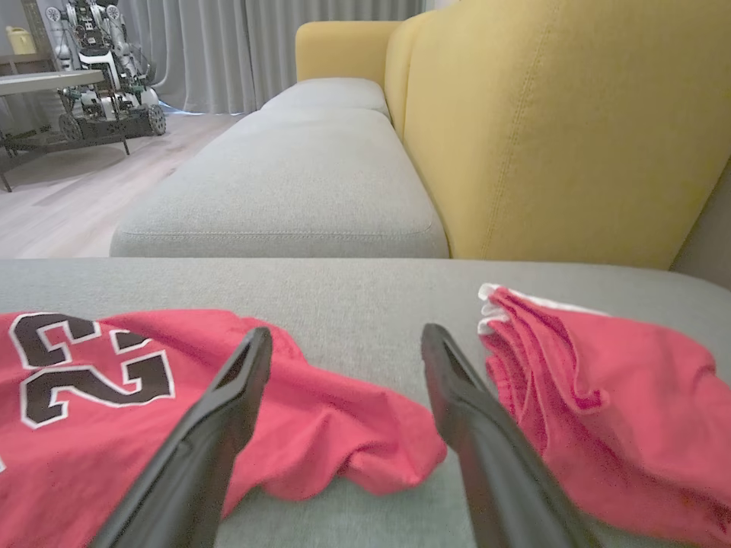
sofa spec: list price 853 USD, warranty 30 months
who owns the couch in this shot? Can't tell who owns the couch from a photo.
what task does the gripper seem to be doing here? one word folding
Compute the depth of the bunched cloth seen at (614, 412) in camera coordinates. Measure in centimeters. Answer in a sentence. The bunched cloth seen at (614, 412) lies at roughly 17.3 cm from the camera.
Can you estimate how far the bunched cloth seen at (614, 412) is from point (206, 160) (centimeters)? Answer in a sentence. The segment joining point (206, 160) and the bunched cloth seen at (614, 412) has a length of 82.1 cm.
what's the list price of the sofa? The sofa's list price is 853 USD.
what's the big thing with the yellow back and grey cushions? a sofa
Can you estimate how far point (317, 144) is from point (656, 355) (centimeters)? Answer in a sentence. Point (656, 355) and point (317, 144) sit about 77.3 cm from each other.
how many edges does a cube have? 12 edges
